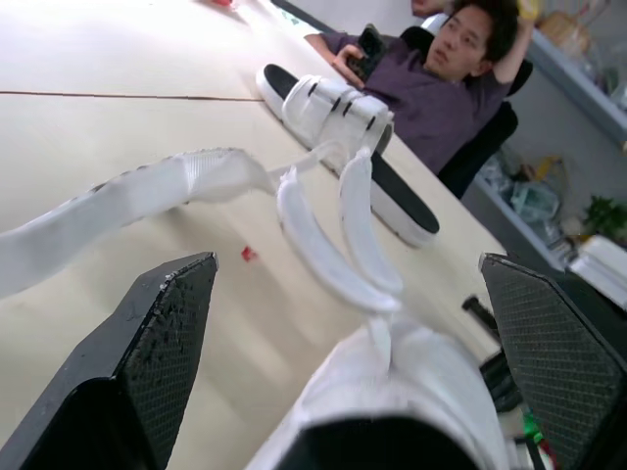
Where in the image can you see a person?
<432, 70>
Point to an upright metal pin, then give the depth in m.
Can't see any upright metal pin
